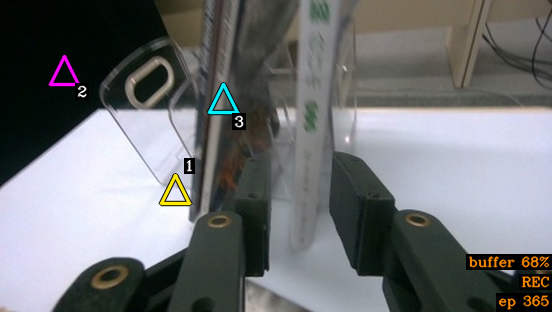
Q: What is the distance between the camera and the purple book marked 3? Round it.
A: 0.2m.
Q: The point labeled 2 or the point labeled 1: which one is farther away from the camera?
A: The point labeled 2.
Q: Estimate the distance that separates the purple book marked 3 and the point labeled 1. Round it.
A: 0.2m.
